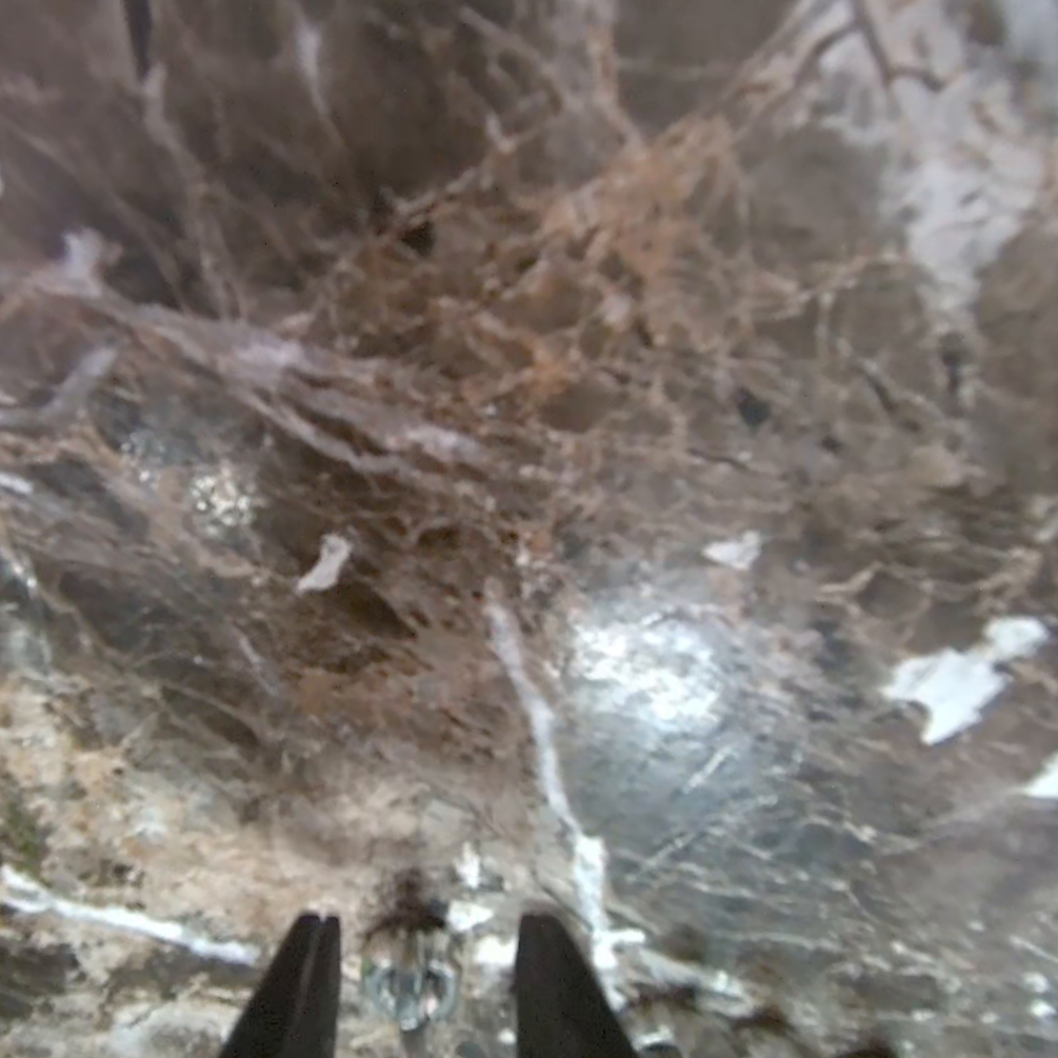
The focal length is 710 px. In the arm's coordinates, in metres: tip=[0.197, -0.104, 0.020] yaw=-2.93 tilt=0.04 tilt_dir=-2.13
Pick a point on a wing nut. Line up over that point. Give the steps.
Wing nut: pixel (410, 989)
Going straight down, the gripper lands at: (426, 872)
Gap right in the image ≈ -0.004 m
Gap up in the image ≈ -0.026 m
Image right, in the arm's axes = (cos(yaw), sin(yaw)) = (cos(-2.93), sin(-2.93)) = (-0.978, -0.210)
Image up, in the arm's axes = (-sin(yaw), cos(yaw)) = (0.210, -0.978)
Move = gap right × image right + gap up × image up = -0.004 × (-0.978, -0.210) + (-0.026) × (0.210, -0.978) = (-0.002, 0.026) m
Goal = tip + move = (0.197, -0.104) + (-0.002, 0.026) = (0.195, -0.078) m
Length of the move = √((-0.002)² + 0.026²) = 0.026 m
Already lined up (within 0.02 m)? 0.026 ≥ 0.02, so no
